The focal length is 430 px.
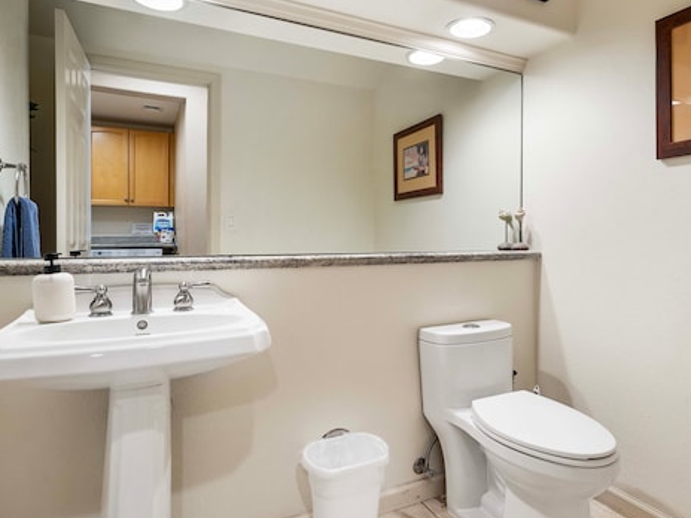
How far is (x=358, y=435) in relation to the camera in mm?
1576

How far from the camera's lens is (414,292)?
1.71 metres

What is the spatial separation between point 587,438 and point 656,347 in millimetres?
565

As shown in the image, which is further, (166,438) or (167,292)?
(167,292)

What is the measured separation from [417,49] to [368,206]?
2.57ft

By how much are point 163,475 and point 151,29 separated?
5.16 ft

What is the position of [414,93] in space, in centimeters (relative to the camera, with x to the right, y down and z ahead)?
(37, -87, 223)

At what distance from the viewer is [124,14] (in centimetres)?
165

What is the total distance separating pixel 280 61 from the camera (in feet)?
6.53

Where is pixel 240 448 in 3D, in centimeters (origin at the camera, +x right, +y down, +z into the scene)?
(-34, 63, 146)

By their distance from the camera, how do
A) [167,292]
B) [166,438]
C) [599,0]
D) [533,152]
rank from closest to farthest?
[166,438]
[167,292]
[599,0]
[533,152]

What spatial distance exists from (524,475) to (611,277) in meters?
0.90

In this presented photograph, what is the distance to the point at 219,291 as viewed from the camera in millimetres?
1413

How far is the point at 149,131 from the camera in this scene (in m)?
1.74

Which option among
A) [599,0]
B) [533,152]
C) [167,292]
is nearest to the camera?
[167,292]

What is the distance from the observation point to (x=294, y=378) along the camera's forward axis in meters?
1.52

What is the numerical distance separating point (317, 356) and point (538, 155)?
138 cm

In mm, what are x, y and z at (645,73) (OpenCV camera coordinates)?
(1115, -688, 1505)

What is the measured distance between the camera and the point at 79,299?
1302 millimetres

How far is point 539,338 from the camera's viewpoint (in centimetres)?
199

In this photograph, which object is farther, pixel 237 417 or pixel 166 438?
pixel 237 417

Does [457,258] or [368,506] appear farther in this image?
[457,258]

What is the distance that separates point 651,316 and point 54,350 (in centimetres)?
181
